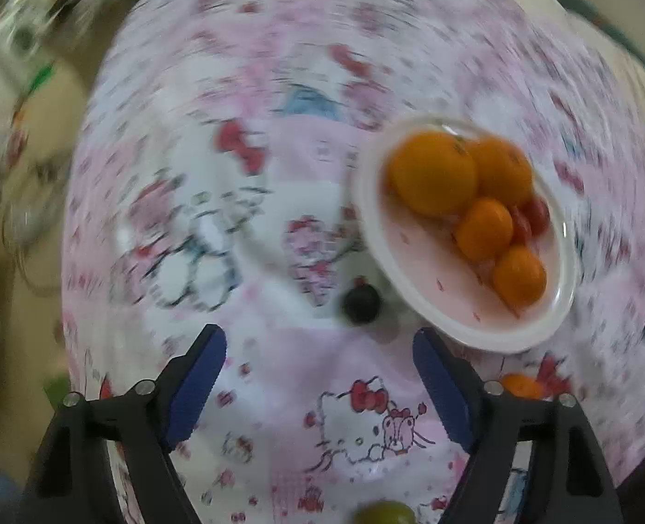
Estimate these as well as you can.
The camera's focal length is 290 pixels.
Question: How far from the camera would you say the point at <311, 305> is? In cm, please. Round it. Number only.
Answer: 16

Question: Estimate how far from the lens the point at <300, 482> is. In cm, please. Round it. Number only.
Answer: 12

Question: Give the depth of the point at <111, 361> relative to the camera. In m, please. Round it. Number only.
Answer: 0.14

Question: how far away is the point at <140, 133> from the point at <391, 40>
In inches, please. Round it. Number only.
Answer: 11

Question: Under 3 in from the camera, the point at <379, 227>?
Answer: No

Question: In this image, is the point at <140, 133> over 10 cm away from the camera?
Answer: Yes

